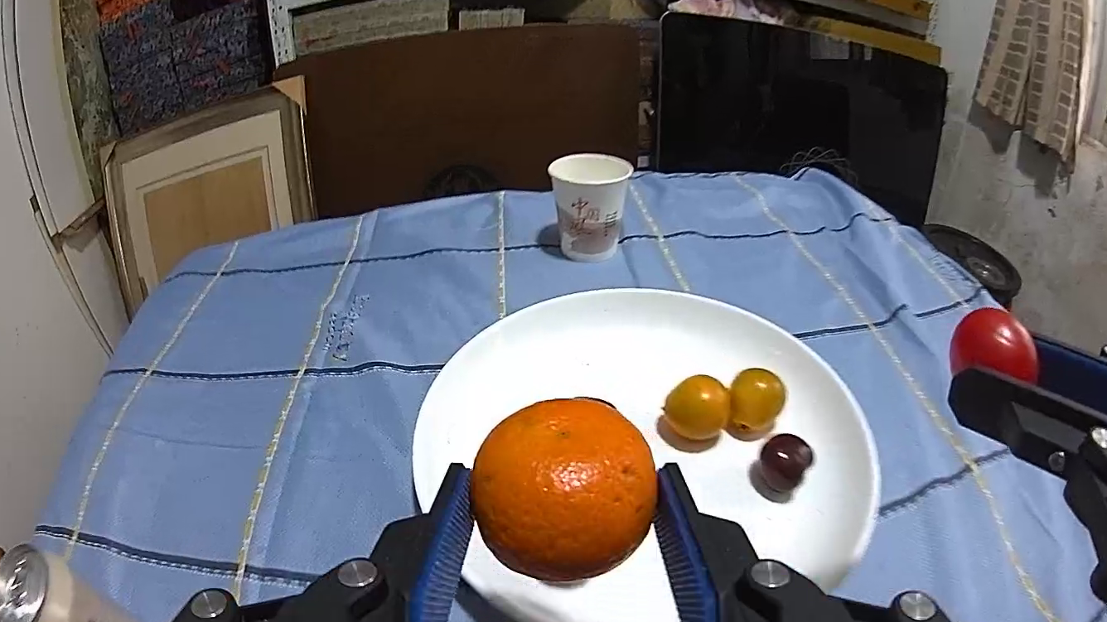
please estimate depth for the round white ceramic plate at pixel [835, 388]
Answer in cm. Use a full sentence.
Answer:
From the lens, the round white ceramic plate at pixel [835, 388] is about 28.8 centimeters away.
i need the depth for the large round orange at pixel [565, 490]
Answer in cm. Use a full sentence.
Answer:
The large round orange at pixel [565, 490] lies at roughly 10.3 centimeters from the camera.
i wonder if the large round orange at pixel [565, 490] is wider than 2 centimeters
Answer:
yes
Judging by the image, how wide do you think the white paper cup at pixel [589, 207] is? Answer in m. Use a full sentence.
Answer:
The real width of the white paper cup at pixel [589, 207] is roughly 0.060 meters.
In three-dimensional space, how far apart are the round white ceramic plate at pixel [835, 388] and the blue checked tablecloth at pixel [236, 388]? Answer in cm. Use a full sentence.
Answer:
The distance separating the round white ceramic plate at pixel [835, 388] and the blue checked tablecloth at pixel [236, 388] is roughly 42.5 centimeters.
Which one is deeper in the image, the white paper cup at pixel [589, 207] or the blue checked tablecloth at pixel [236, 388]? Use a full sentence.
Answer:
Between the blue checked tablecloth at pixel [236, 388] and the white paper cup at pixel [589, 207], the one lying at greater depth is the white paper cup.
